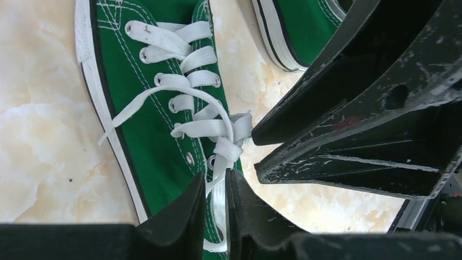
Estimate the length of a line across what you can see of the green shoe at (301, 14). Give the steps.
Real size ≈ 6.8 cm
Endpoints: (260, 28), (337, 3)
Size in the image = √((337 − 260)² + (28 − 3)²) = 81 px
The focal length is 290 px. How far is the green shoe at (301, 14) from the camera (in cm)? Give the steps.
Distance from the camera = focal length × real size / size in the image = 290 × 6.8 / 81 = 24.3 cm
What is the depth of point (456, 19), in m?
0.077
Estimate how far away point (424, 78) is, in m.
0.086
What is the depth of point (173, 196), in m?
0.184
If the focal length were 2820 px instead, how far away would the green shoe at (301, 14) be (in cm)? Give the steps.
Distance from the camera = focal length × real size / size in the image = 2820 × 6.8 / 81 = 236.7 cm
